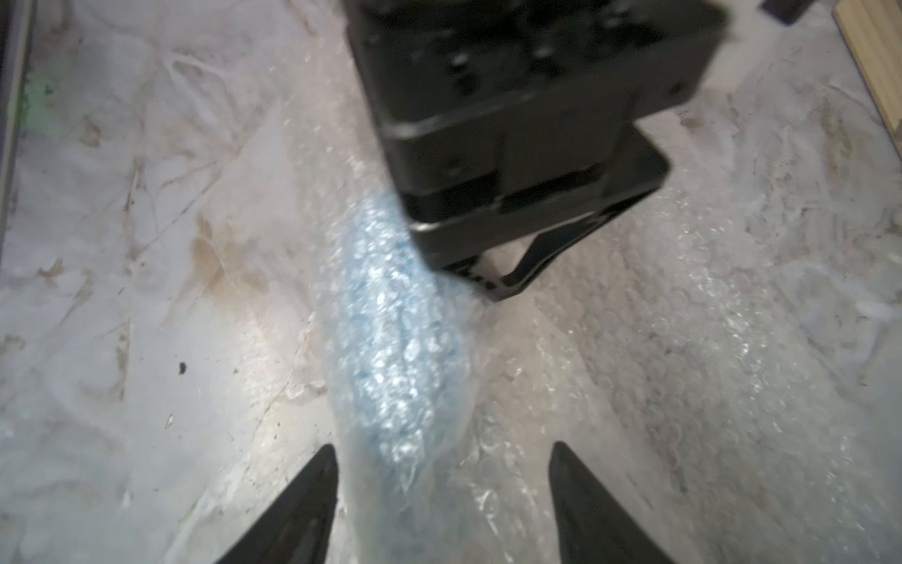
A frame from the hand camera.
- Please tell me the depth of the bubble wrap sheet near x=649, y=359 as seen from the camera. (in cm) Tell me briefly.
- 16.8 cm.
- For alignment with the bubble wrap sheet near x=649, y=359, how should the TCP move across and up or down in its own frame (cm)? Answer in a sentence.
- Move the gripper 10.8 cm right and 2.2 cm down.
